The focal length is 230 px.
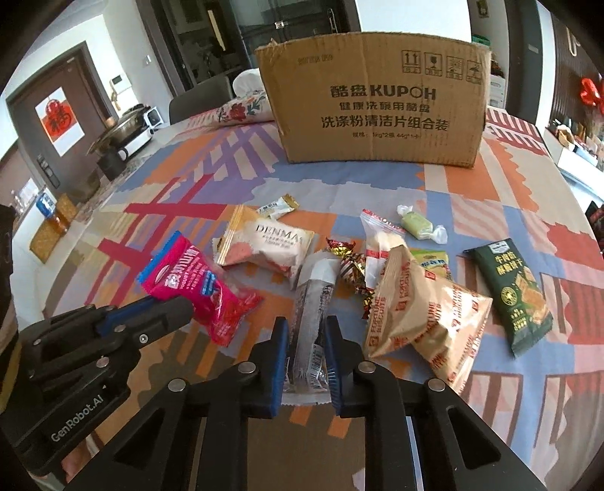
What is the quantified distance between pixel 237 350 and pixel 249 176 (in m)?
0.212

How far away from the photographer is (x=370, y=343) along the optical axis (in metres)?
0.116

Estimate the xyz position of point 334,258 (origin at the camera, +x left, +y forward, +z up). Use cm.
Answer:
(-1.8, 14.9, 0.1)

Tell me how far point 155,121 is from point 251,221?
2.313 m

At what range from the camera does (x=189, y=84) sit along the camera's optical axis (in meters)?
1.399

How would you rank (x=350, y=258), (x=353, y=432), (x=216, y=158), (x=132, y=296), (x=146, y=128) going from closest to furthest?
(x=353, y=432) < (x=350, y=258) < (x=132, y=296) < (x=216, y=158) < (x=146, y=128)

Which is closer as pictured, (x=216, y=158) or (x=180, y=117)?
(x=216, y=158)

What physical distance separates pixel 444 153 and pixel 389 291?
0.627 feet

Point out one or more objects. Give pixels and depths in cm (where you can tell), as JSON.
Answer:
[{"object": "green candy", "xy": [417, 226], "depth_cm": 16.6}, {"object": "KUPOH cardboard box", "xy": [377, 105], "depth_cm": 18.2}, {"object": "brown Fortune packet", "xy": [422, 313], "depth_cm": 9.8}, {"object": "DENMA pastry pack", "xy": [268, 246], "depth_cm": 15.9}, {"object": "long grey-white snack bar", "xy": [311, 302], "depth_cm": 12.7}, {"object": "dark green cracker pack", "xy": [513, 295]}]

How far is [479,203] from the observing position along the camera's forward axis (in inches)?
6.96

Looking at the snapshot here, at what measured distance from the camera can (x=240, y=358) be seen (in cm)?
14.3

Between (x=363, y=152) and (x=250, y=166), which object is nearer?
(x=363, y=152)

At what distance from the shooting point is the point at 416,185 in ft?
0.677

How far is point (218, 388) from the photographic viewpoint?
0.211 ft

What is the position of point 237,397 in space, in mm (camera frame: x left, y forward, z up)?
(21, 62, -43)

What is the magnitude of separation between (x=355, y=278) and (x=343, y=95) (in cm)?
17.4

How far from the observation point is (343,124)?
0.210m

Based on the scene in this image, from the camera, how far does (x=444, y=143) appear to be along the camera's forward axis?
0.635 feet
